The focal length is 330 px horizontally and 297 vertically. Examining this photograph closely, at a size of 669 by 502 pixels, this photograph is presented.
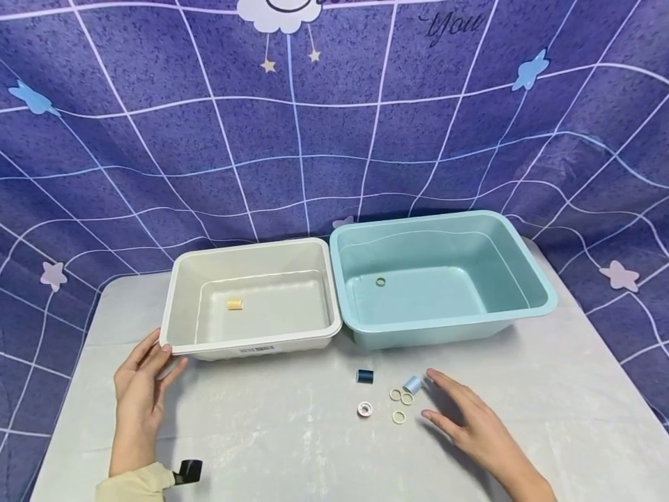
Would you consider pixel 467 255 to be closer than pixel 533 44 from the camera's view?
No

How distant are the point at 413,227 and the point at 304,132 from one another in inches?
12.43

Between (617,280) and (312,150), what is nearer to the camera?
(312,150)

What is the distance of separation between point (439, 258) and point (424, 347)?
21.5cm

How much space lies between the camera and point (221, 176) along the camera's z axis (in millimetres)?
497

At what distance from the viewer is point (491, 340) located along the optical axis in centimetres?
64.8

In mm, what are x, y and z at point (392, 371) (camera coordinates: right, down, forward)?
(102, 239, 602)

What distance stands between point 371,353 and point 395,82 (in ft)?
1.61

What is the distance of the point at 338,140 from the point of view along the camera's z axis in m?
0.47

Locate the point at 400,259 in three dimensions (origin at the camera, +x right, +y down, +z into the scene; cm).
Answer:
(14.4, 2.2, 73.9)

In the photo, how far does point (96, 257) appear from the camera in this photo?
675mm

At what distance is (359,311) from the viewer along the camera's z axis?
26.64 inches

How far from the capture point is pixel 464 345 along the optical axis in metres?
0.65

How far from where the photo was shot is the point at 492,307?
2.215 feet

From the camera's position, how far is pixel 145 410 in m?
0.42

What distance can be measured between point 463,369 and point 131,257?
712 mm

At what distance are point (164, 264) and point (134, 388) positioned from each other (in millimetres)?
352

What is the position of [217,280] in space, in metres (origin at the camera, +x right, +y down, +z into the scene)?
(-0.243, 0.069, 0.674)

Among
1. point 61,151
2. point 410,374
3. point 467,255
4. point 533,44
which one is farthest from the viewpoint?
point 467,255

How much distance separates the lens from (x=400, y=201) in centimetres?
64.4

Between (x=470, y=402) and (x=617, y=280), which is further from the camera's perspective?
(x=617, y=280)

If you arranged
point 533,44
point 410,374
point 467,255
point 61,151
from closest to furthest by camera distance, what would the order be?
point 533,44 → point 61,151 → point 410,374 → point 467,255

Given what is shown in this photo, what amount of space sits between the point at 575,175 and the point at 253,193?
545 millimetres
